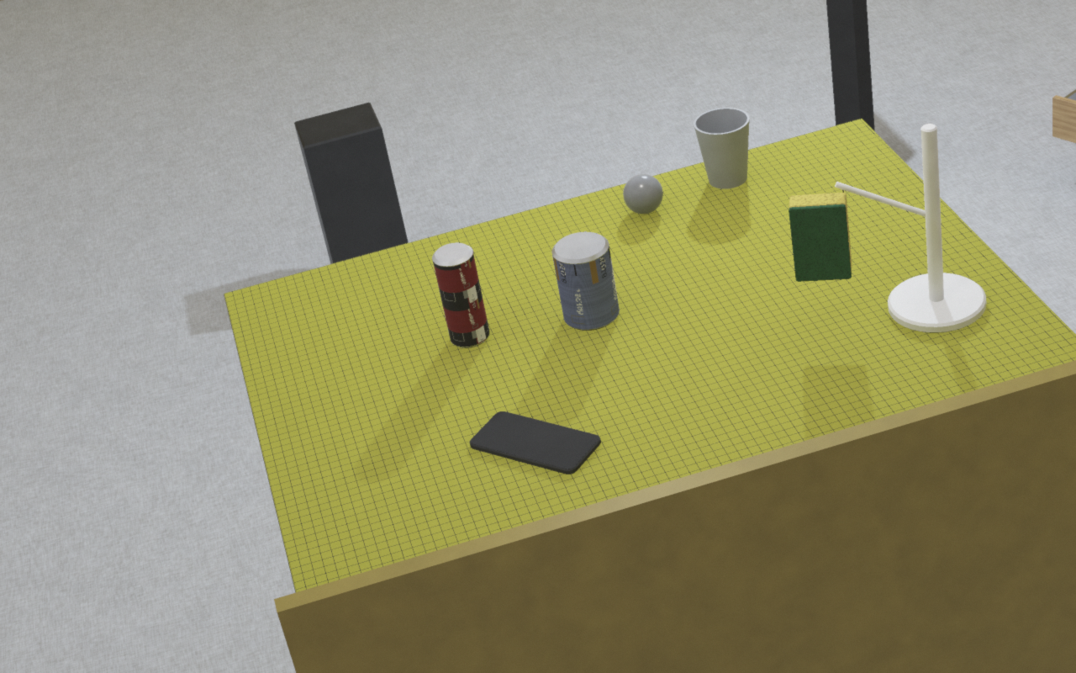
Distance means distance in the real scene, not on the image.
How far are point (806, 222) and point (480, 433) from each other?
1.549 feet

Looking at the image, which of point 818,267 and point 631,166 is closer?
point 818,267

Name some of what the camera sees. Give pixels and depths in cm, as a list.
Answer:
- phone [535,442]: 219.2 cm
- ball [643,193]: 257.5 cm

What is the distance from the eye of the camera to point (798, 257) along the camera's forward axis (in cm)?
226.3

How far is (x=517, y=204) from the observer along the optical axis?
13.904ft

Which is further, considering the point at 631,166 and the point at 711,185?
the point at 631,166

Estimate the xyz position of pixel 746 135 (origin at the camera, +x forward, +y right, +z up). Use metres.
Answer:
(2.595, 0.294, 0.285)

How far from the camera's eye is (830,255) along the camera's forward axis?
225.4 centimetres

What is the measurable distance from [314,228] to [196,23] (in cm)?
142.0

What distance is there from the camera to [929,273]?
7.468 ft

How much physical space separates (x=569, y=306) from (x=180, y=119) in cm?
277.7

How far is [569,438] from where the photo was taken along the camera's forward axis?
2188 mm

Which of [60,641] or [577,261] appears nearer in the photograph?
[577,261]

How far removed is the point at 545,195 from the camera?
4.25 meters

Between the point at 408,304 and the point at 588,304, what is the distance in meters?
0.29

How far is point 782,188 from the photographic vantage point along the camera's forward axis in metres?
2.61

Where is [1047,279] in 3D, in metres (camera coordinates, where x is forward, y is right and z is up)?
(3.648, 1.013, 0.113)

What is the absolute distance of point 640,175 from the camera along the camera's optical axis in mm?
2592
